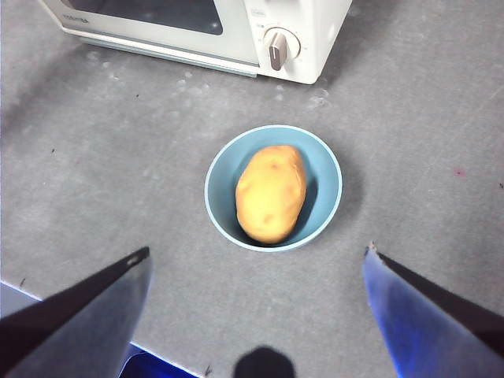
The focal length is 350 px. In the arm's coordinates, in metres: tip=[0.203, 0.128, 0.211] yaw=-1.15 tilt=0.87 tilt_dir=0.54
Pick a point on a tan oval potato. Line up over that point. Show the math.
Tan oval potato: at (270, 193)
Where the gripper would land: (289, 326)
Offset right in the image ≈ -0.009 m
Offset up in the image ≈ 0.099 m
Image right, in the arm's axes = (cos(yaw), sin(yaw)) = (cos(-1.15), sin(-1.15)) = (0.408, -0.913)
Image up, in the arm's axes = (-sin(yaw), cos(yaw)) = (0.913, 0.408)
Move = offset right · image right + offset up · image up = -0.009 · (0.408, -0.913) + 0.099 · (0.913, 0.408) = (0.087, 0.049) m
Target = tip + move = (0.203, 0.128) + (0.087, 0.049) = (0.290, 0.177) m
Length of the move = √(0.087² + 0.049²) = 0.100 m
Lined up to begin with (within 0.02 m)? 0.100 ≥ 0.02, so no
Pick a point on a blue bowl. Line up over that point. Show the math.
Blue bowl: at (324, 181)
Where the gripper would land: (289, 326)
Offset right in the image ≈ 0.039 m
Offset up in the image ≈ 0.122 m
Image right, in the arm's axes = (cos(yaw), sin(yaw)) = (cos(-1.15), sin(-1.15)) = (0.408, -0.913)
Image up, in the arm's axes = (-sin(yaw), cos(yaw)) = (0.913, 0.408)
Move = offset right · image right + offset up · image up = 0.039 · (0.408, -0.913) + 0.122 · (0.913, 0.408) = (0.127, 0.014) m
Target = tip + move = (0.203, 0.128) + (0.127, 0.014) = (0.330, 0.142) m
Length of the move = √(0.127² + 0.014²) = 0.128 m
Lined up to begin with (within 0.02 m)? 0.128 ≥ 0.02, so no
